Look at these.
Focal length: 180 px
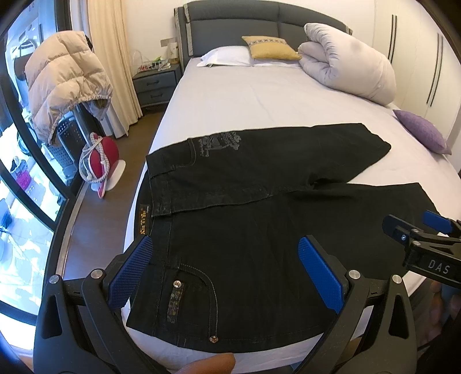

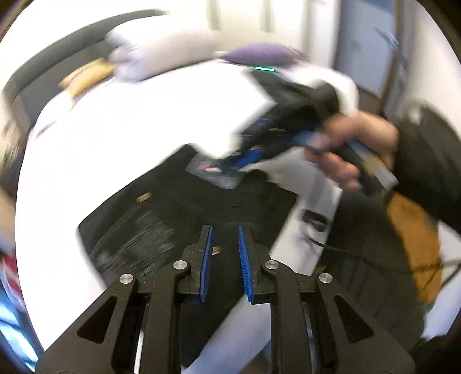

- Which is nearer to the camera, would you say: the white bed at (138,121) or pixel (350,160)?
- Pixel (350,160)
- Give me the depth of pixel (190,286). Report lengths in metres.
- About 0.071 metres
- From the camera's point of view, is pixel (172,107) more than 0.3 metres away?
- Yes
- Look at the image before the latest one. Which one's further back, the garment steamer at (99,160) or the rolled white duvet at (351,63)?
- The garment steamer
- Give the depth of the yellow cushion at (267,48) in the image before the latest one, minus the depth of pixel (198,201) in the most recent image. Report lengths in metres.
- 0.735 metres
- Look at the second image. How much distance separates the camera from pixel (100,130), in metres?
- About 0.510 metres
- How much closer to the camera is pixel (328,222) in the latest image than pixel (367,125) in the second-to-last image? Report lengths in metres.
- 0.252 metres
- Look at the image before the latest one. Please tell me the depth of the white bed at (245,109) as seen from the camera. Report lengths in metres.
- About 0.518 metres
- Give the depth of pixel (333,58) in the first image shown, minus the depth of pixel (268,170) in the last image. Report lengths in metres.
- 0.299 metres
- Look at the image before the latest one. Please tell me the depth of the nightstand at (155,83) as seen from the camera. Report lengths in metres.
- About 1.394 metres
